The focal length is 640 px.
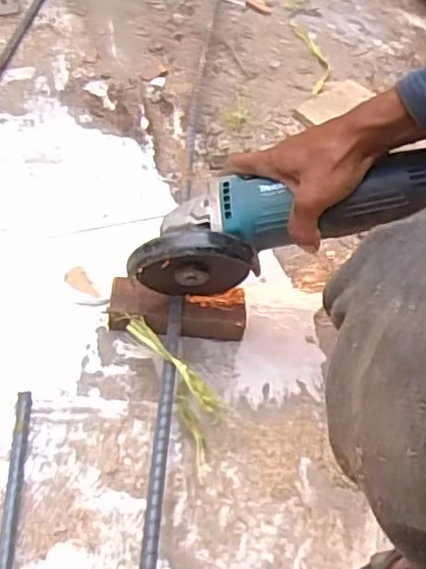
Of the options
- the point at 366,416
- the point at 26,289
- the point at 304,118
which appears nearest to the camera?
the point at 366,416

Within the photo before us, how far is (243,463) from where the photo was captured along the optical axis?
21.75 inches

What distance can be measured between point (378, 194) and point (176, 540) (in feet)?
1.007

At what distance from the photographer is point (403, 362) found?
0.191 metres

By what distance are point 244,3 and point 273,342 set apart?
68.8 cm

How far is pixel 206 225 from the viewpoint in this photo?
1.774 ft

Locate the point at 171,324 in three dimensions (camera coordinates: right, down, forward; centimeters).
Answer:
(-3.8, 3.6, 59.1)

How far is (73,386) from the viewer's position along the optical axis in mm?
574

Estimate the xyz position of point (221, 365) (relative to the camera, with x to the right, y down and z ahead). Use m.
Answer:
(0.007, 0.073, 0.605)

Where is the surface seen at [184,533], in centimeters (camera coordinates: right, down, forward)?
(-2.3, 18.6, 51.3)

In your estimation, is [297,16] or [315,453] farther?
[297,16]

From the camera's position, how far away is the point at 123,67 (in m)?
0.890

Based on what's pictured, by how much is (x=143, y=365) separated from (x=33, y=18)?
65.2 centimetres

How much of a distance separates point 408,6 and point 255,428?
88.2 centimetres

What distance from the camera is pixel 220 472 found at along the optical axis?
0.545 meters

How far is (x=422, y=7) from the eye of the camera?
44.16 inches

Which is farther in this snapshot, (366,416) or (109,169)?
(109,169)

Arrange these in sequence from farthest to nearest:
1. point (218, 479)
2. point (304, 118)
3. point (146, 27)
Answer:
point (146, 27) → point (304, 118) → point (218, 479)

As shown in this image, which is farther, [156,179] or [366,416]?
[156,179]

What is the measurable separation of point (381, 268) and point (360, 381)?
0.118 feet

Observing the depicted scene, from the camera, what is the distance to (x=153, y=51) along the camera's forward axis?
0.920m

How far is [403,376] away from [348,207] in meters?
0.341

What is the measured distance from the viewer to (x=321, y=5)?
108.1 cm
